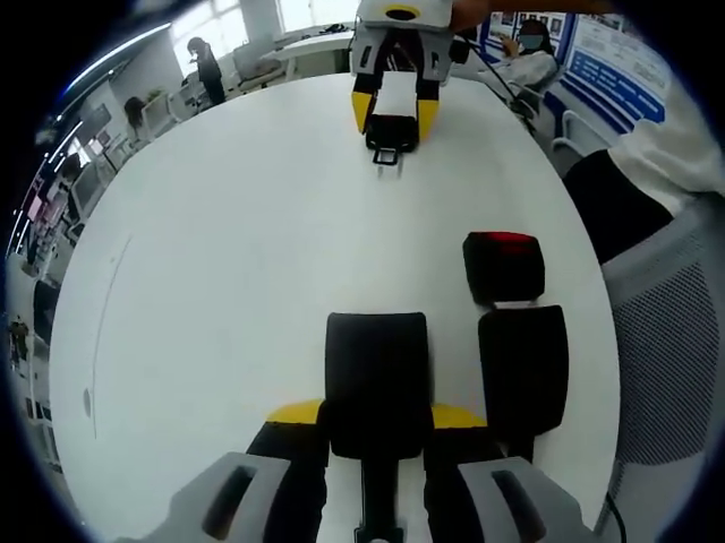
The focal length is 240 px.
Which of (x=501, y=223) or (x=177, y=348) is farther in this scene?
(x=501, y=223)

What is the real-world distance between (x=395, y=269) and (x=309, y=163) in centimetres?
14.3

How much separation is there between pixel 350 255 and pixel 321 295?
35mm

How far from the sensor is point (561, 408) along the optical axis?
3.60 inches

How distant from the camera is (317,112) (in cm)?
25.8

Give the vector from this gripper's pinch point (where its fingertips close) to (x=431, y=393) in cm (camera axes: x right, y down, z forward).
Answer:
(3.1, 0.1, 1.0)

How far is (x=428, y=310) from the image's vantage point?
5.71 inches

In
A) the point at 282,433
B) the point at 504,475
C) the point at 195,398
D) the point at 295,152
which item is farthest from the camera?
the point at 295,152

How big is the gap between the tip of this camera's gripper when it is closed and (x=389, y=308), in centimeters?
5.7

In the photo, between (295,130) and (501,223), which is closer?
(501,223)

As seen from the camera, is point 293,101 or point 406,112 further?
point 293,101

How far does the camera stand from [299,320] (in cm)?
14.5

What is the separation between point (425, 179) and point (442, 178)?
17mm

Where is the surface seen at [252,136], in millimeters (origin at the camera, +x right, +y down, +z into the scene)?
(-159, -206, 244)

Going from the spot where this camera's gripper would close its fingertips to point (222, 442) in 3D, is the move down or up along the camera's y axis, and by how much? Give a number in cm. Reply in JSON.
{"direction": "down", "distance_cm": 4.2}

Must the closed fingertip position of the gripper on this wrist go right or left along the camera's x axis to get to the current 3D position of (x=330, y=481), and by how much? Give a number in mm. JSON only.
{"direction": "left", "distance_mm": 27}

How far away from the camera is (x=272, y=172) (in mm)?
204

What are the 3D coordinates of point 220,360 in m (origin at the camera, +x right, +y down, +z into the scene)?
(-0.102, 0.048, 0.134)

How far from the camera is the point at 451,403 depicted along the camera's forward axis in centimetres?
12.2

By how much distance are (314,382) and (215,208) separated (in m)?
0.189

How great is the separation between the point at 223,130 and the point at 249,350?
363 mm

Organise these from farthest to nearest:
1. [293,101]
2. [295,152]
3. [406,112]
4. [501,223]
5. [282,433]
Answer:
[293,101] → [406,112] → [295,152] → [501,223] → [282,433]

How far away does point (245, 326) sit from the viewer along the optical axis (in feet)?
0.471

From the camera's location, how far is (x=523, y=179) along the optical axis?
19.7cm

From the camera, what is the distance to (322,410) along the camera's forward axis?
0.092 m

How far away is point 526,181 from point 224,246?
297mm

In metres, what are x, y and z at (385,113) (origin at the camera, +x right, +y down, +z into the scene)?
(0.019, -0.228, 0.250)
